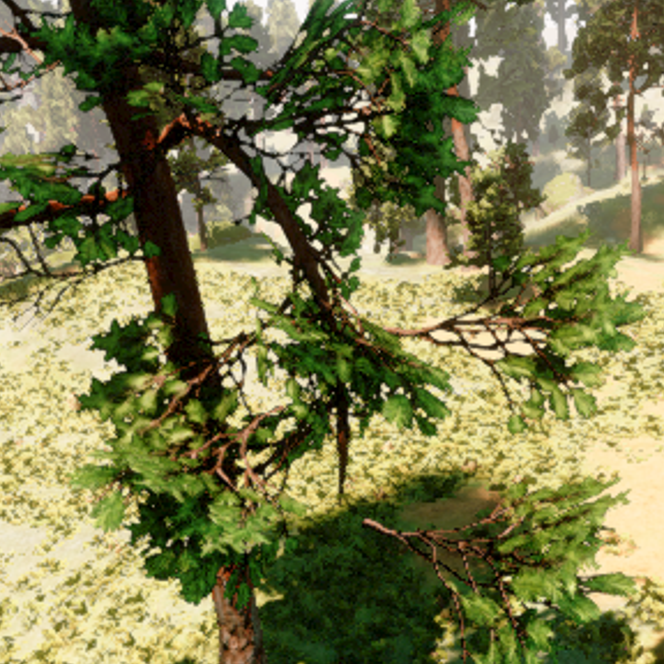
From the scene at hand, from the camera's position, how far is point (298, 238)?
4.62 metres

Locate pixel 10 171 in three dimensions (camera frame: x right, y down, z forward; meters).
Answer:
(-1.86, -0.94, 4.17)

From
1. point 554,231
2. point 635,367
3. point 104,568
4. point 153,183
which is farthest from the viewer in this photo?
point 554,231

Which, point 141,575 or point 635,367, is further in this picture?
point 635,367

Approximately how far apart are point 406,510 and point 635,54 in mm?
42124

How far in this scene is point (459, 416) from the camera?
80.8 ft

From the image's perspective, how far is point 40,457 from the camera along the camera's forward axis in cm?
2728

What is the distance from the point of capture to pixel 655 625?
43.1 feet

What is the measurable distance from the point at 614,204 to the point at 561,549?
61657mm

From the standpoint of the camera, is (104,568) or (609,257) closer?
(609,257)

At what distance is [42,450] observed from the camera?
91.1 feet

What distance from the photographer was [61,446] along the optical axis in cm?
2803

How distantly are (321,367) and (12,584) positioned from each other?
18249mm

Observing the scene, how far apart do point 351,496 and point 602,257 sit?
16043 millimetres

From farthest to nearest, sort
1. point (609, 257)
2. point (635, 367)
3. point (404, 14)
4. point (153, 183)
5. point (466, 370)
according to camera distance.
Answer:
point (466, 370) → point (635, 367) → point (153, 183) → point (609, 257) → point (404, 14)

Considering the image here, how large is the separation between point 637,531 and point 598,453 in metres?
3.47

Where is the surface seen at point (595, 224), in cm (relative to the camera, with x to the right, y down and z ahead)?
(2079, -868, 5837)

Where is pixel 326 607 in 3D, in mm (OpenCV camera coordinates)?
(-145, 5511, 15376)

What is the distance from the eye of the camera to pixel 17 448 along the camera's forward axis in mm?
28018

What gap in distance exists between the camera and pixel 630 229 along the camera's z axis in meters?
56.7

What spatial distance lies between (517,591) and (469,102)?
2.58 metres

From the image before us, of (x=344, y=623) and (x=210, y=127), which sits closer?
(x=210, y=127)

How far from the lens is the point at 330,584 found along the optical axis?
1587cm
